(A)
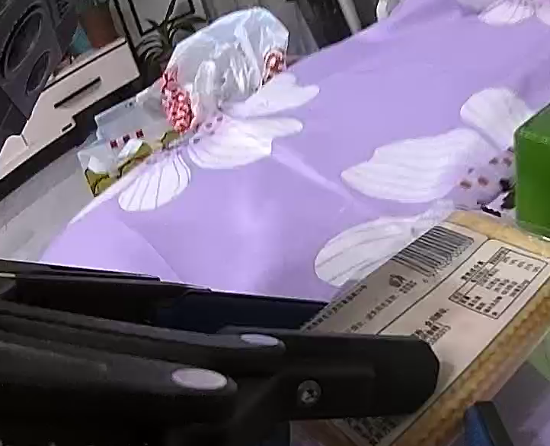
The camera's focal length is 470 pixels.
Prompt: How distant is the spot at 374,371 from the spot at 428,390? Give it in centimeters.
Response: 1.9 centimetres

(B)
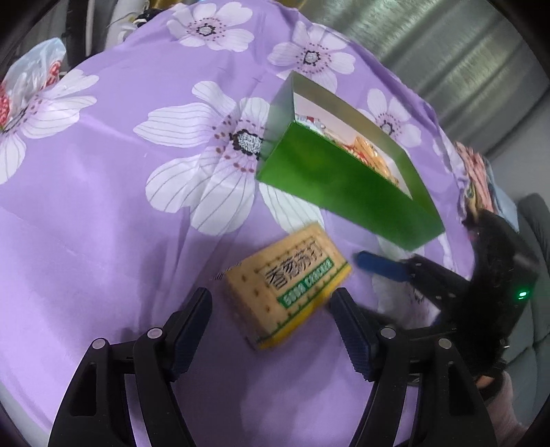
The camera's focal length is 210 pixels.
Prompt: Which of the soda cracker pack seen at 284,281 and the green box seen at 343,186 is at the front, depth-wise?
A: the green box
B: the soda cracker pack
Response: B

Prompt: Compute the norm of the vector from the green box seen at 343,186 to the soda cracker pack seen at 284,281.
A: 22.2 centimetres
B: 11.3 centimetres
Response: B

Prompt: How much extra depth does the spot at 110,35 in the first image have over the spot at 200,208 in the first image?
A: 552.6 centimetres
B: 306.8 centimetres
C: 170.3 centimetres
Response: C

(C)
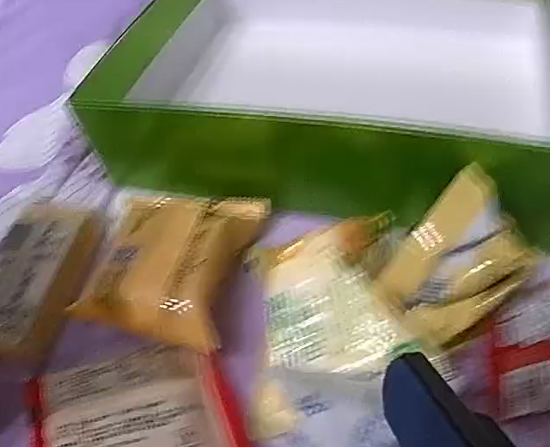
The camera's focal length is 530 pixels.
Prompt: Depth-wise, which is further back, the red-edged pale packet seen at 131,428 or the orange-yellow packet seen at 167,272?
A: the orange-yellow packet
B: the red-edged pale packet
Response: A

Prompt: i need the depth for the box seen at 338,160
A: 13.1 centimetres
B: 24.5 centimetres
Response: B

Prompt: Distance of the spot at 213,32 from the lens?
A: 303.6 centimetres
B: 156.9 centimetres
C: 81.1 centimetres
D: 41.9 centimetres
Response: D

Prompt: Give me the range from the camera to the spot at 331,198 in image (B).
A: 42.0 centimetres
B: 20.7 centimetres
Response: B

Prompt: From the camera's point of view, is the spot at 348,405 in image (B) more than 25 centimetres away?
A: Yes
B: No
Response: B

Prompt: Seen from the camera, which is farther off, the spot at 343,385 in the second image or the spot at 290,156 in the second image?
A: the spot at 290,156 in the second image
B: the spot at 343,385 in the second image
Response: A

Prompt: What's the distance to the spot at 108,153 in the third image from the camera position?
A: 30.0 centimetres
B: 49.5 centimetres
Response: A

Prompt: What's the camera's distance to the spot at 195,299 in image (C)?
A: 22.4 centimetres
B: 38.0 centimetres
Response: A

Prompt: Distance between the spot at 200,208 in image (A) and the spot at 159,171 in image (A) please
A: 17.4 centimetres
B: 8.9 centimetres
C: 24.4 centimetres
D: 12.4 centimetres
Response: B

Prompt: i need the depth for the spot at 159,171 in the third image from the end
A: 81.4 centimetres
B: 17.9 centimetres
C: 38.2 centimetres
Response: C

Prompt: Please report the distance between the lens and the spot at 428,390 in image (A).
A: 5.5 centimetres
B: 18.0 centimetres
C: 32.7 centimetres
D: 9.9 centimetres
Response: D

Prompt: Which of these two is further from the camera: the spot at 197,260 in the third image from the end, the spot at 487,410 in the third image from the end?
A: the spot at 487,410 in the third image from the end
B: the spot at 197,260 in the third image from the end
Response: B

